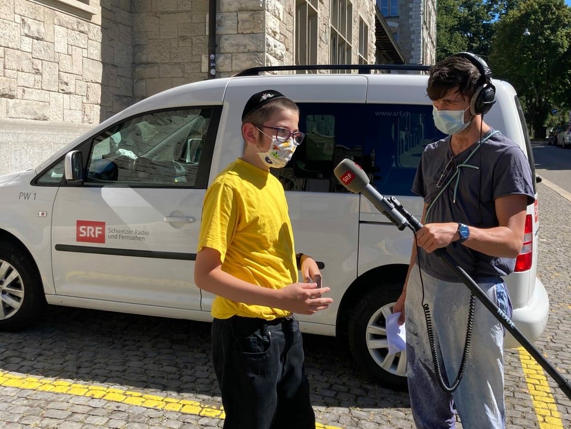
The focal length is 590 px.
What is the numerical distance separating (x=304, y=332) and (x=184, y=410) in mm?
1087

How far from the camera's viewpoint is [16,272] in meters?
4.77

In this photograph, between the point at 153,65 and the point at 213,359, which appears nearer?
the point at 213,359

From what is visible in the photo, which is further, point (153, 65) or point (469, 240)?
point (153, 65)

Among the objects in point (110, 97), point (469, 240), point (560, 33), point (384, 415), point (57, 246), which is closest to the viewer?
point (469, 240)

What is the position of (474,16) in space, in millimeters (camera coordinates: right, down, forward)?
(24156, -25259, 75938)

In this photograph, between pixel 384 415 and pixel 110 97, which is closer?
pixel 384 415

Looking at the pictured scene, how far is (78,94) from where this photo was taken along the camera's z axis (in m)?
10.7

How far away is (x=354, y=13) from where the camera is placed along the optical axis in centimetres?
2189

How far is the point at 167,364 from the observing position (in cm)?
438

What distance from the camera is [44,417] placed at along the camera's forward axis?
3.51 m

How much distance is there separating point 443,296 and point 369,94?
80.2 inches

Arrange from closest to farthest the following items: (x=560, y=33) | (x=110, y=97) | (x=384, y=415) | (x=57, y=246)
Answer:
(x=384, y=415)
(x=57, y=246)
(x=110, y=97)
(x=560, y=33)

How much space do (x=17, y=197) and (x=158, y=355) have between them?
1.69 meters

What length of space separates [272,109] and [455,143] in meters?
0.74

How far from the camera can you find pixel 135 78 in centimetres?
1228

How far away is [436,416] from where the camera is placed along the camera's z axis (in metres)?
2.46

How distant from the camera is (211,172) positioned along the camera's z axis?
424 cm

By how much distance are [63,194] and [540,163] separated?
28834mm

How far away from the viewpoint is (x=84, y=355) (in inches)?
178

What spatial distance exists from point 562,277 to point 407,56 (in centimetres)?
4213

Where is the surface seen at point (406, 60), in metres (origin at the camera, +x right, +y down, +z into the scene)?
(9.34, -11.84, 45.81)

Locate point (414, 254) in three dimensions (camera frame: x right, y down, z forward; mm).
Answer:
(545, 171, 2514)
